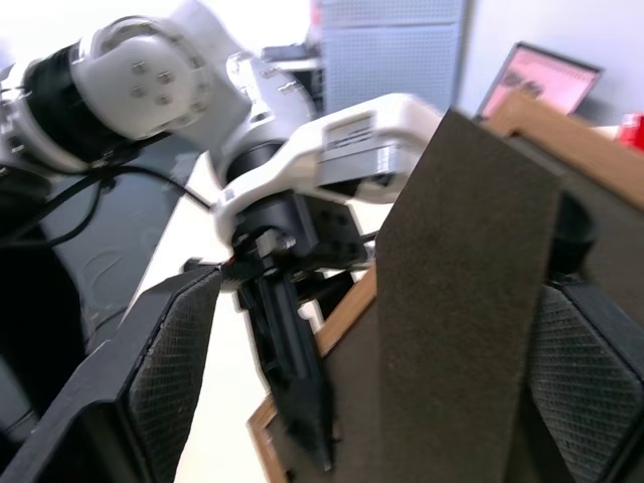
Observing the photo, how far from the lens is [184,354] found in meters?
0.076

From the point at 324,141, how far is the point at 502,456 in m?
0.111

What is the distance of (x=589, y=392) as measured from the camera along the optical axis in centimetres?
6.8

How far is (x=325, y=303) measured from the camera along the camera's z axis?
0.184 meters

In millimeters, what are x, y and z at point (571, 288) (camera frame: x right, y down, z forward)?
(48, 9, 74)

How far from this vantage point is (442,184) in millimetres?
92

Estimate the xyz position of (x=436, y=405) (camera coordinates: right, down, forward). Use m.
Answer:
(0.030, 0.042, 0.100)

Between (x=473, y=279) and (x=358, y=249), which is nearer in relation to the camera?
(x=473, y=279)

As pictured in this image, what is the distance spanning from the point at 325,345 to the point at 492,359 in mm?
70

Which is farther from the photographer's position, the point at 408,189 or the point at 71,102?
the point at 71,102

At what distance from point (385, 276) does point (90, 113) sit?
0.586 ft

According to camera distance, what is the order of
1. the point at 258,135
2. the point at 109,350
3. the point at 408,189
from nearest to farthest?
1. the point at 109,350
2. the point at 408,189
3. the point at 258,135

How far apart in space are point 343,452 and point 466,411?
0.057 meters

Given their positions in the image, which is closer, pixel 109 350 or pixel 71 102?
pixel 109 350

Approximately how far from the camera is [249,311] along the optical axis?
170 millimetres

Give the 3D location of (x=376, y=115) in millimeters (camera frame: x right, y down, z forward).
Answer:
(20, -42, 132)

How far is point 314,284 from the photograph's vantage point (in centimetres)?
17.9

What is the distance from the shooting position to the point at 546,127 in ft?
0.335

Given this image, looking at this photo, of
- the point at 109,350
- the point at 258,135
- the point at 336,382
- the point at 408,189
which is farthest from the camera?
the point at 258,135

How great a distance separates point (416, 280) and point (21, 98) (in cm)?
22.1

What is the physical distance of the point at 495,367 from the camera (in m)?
0.087

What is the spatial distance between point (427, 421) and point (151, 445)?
0.070m

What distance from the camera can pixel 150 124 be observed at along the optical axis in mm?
204
